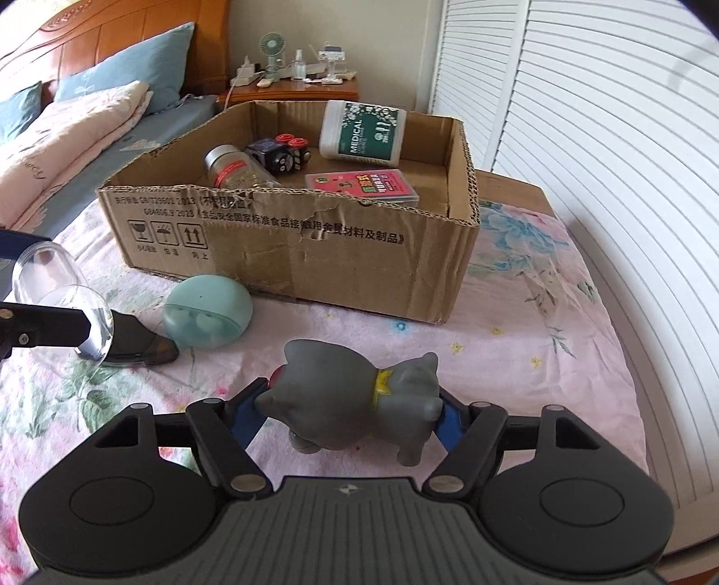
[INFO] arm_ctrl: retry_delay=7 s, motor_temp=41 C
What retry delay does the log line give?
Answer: The log line gives a retry delay of 7 s.
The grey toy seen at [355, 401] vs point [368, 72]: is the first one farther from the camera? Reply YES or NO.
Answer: NO
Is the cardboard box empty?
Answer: No, it has items in it.
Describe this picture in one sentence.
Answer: A black gripper holds a grey rubbery toy above a table with a floral cloth, where an open cardboard box of small items stands in front of a bed and a wooden nightstand.
